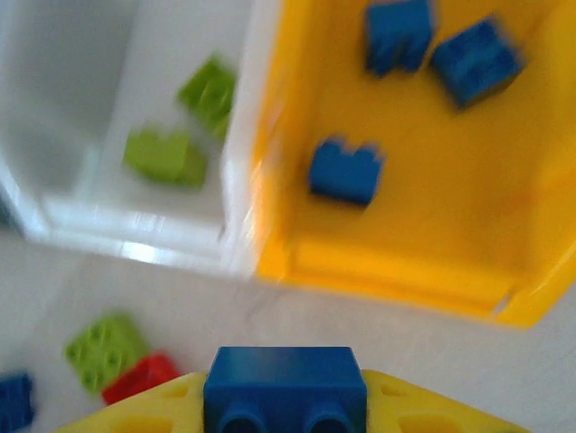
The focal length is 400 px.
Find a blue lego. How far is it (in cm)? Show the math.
Position in the image: (286, 407)
Edge pixels: (204, 416), (365, 416)
Apparent size = 365 - 204 = 161 px
Actual size ~ 2.9 cm
Distance = focal length * actual size / apparent size = 400 * 2.9 / 161 = 7.2 cm
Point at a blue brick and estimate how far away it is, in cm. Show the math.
Position in the image: (400, 25)
Edge pixels: (367, 38), (433, 36)
Apparent size = sqrt((433 - 367)**2 + (38 - 36)**2) = 66 px
Actual size ~ 3.1 cm
Distance = focal length * actual size / apparent size = 400 * 3.1 / 66 = 18.8 cm
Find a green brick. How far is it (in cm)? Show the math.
Position in the image: (111, 346)
Edge pixels: (88, 328), (123, 373)
Apparent size = sqrt((123 - 88)**2 + (373 - 328)**2) = 57 px
Actual size ~ 2.9 cm
Distance = focal length * actual size / apparent size = 400 * 2.9 / 57 = 20.4 cm
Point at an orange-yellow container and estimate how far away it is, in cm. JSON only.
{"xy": [483, 222], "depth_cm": 19.8}
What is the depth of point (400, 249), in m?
0.20
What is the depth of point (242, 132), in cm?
13.9
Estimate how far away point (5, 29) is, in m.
0.16
